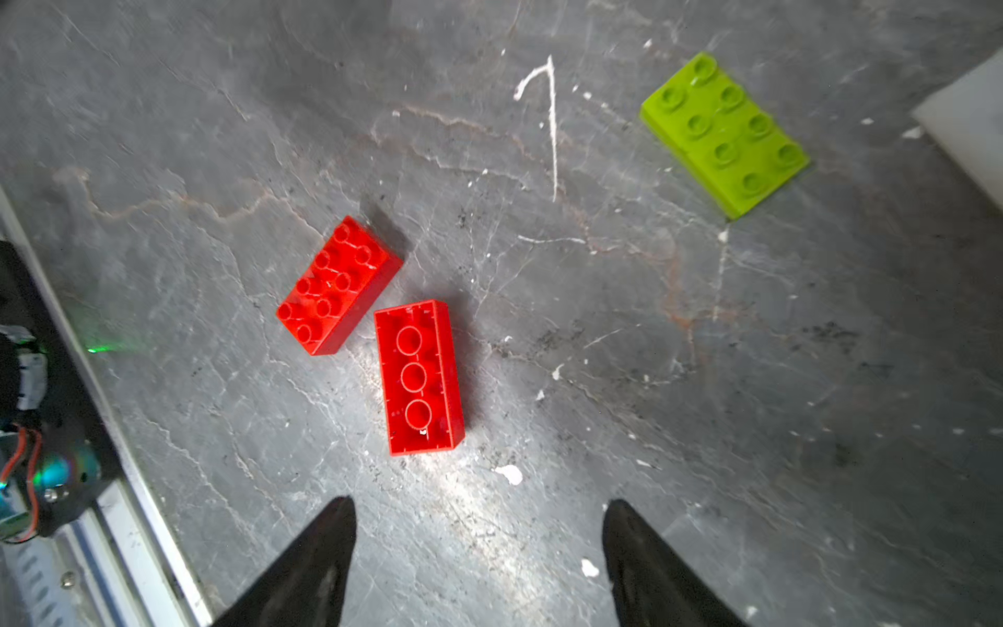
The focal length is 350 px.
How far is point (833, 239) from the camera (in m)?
0.147
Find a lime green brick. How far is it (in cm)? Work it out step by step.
Location: (739, 155)
Endpoints: (671, 77), (772, 191)
Size in the image = √((772 - 671)² + (191 - 77)²) = 152 px
Actual size ≈ 6.3 cm
Distance = focal length × actual size / size in the image = 350 × 6.3 / 152 = 14.5 cm
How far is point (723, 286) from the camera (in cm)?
15.5
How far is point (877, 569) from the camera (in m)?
0.137
